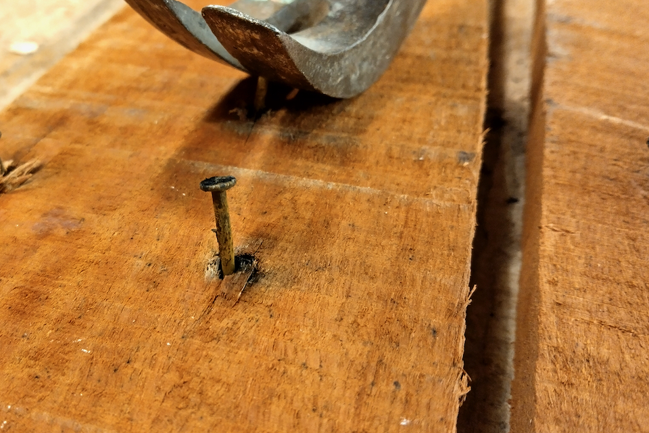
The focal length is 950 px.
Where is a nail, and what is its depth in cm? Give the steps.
Position in the image: (222, 219)
Edges: (217, 177), (229, 274)
Span in the image = √((229 − 217)² + (274 − 177)²) = 98 px
Real span ≈ 1.9 cm
Distance from the camera = focal length × real span / span in the image = 950 × 1.9 / 98 = 18.4 cm
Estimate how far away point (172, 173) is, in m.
0.224
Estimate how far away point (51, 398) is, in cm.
17.3
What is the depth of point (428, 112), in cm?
24.0
